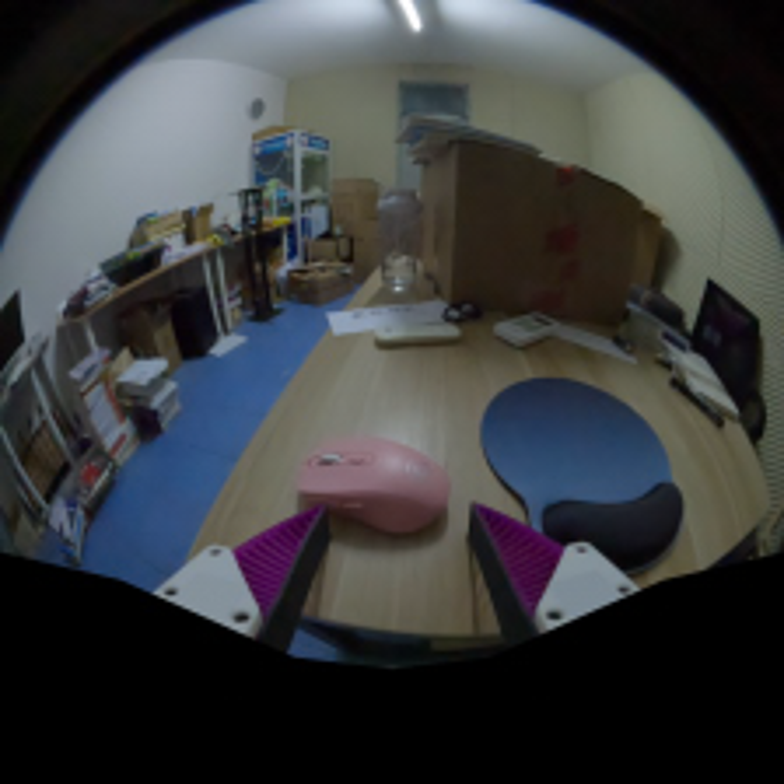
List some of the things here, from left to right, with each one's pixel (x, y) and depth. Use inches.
- large cardboard box: [145, 327], 55.9 in
- book stack: [152, 397], 45.5 in
- large cardboard box: [316, 281], 95.0 in
- large cardboard box: [337, 246], 108.9 in
- large cardboard box: [351, 201], 106.4 in
- white paper sheet: [362, 320], 19.2 in
- pink computer mouse: [383, 484], 7.2 in
- clear plastic bottle: [400, 215], 20.6 in
- white power strip: [425, 330], 16.8 in
- large cardboard box: [505, 229], 17.4 in
- white calculator: [523, 330], 17.1 in
- blue mouse pad: [551, 439], 10.2 in
- white paper sheet: [572, 334], 18.8 in

